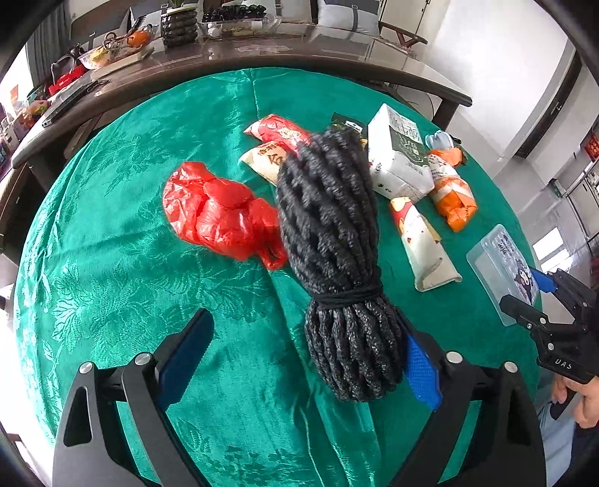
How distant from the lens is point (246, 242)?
12.6cm

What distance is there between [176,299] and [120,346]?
0.056 metres

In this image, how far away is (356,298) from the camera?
0.092 metres

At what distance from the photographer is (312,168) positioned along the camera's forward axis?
91 mm

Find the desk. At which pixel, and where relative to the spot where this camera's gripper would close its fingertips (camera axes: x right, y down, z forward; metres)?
(112, 244), offset (-0.148, -0.040, 0.007)

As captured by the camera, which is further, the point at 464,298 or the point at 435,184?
the point at 435,184

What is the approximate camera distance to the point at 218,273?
14.1 cm

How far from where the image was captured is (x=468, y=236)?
0.191m

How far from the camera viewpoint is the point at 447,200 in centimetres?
18.2

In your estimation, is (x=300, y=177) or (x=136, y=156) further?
(x=136, y=156)

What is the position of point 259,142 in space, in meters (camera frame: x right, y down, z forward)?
(-0.039, -0.106, 0.206)

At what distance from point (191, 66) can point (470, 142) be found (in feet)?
6.550

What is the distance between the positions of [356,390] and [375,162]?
172mm

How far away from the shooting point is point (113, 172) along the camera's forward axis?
0.172 meters

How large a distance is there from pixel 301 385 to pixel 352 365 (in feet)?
0.147

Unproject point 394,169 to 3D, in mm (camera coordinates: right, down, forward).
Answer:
(73, -63, 159)

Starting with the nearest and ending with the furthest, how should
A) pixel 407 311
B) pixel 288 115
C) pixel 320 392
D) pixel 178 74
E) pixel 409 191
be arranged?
1. pixel 320 392
2. pixel 407 311
3. pixel 409 191
4. pixel 288 115
5. pixel 178 74

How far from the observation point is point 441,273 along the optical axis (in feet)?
0.498
